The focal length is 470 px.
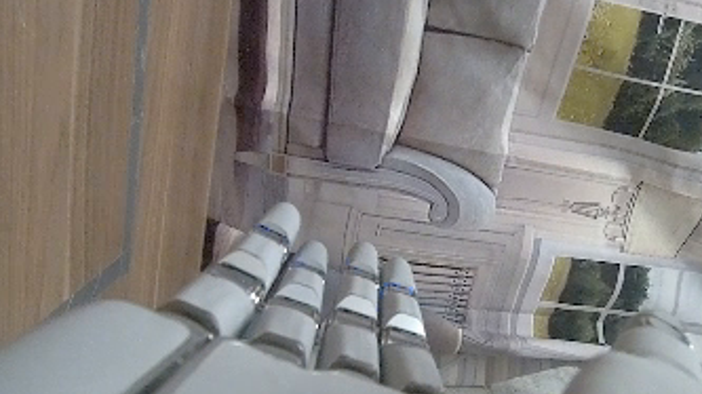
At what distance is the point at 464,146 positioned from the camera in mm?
686

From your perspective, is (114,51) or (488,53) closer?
(114,51)

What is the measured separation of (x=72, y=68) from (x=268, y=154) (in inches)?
14.18

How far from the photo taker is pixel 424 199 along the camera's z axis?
0.684 meters

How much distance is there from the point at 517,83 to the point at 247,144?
1.269 feet

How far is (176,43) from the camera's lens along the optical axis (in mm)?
491

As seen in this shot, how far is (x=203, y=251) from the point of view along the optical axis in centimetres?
69.9

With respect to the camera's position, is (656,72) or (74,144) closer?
(74,144)

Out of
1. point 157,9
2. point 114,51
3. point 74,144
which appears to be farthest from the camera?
point 157,9

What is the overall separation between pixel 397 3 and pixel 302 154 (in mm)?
225

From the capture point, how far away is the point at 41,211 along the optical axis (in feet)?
1.058

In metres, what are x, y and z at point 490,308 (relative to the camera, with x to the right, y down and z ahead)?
(0.228, 0.168, 0.720)

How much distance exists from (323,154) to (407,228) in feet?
0.499

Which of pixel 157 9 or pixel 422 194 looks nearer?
pixel 157 9

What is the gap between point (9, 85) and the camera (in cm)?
27.9

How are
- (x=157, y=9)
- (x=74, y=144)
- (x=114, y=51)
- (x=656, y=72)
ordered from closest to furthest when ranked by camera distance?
(x=74, y=144), (x=114, y=51), (x=157, y=9), (x=656, y=72)

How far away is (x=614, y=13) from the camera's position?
0.595m

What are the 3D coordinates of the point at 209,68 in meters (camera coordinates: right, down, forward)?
(-0.153, -0.131, 0.602)

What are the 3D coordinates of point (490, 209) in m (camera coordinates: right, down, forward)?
(0.214, 0.018, 0.691)

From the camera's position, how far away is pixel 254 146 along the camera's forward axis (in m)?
0.691

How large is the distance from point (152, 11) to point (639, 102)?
0.592m

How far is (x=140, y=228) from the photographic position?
18.87 inches

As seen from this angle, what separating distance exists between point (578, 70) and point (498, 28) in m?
0.124
